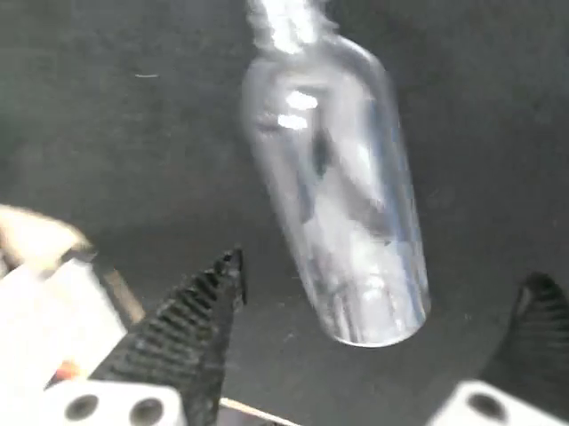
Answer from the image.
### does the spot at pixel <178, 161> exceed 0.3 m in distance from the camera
No.

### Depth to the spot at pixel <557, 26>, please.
0.114 m.

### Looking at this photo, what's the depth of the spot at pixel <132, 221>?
0.173 m.

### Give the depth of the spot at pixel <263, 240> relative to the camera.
0.169 m.

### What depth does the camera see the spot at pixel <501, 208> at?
0.144 m.

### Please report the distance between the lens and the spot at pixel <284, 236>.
0.166 m.

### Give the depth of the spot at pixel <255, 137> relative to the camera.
0.145 m.

